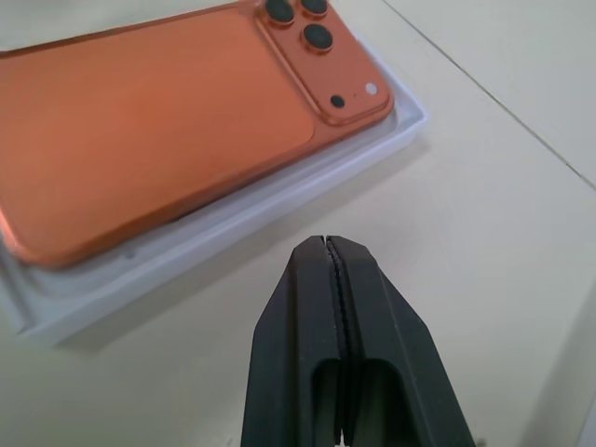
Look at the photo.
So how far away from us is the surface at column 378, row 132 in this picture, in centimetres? 18.4 cm
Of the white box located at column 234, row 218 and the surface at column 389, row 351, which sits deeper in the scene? The white box located at column 234, row 218
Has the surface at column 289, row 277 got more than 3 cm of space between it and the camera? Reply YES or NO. YES
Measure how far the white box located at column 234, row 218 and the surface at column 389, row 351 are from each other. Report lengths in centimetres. 9.7 cm
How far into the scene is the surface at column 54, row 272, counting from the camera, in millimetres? 119 mm
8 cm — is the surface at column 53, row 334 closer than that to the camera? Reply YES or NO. NO
